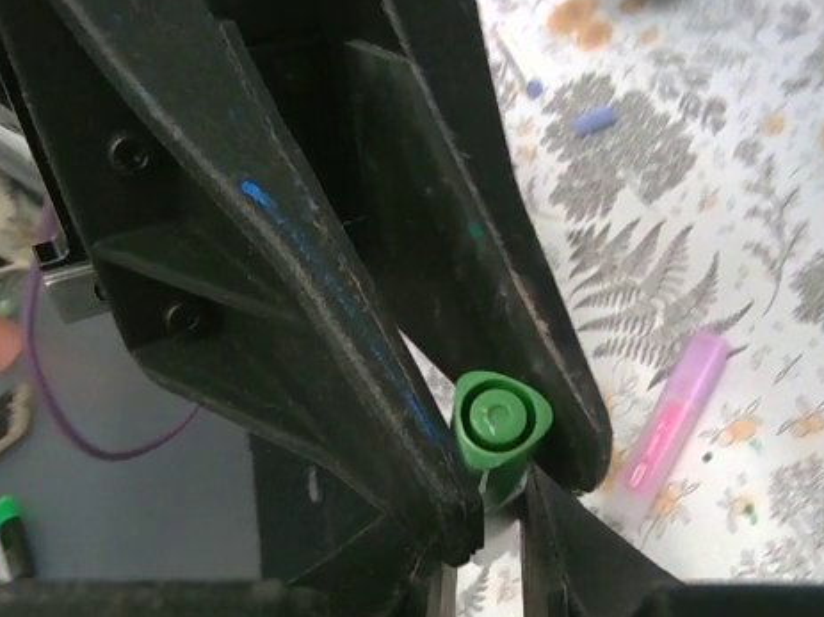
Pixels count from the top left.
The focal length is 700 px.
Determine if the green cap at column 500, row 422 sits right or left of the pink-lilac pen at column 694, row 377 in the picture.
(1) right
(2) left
2

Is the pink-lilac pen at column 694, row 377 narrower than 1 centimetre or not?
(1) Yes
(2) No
2

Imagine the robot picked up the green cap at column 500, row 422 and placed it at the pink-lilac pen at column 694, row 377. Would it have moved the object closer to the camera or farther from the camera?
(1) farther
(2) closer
1

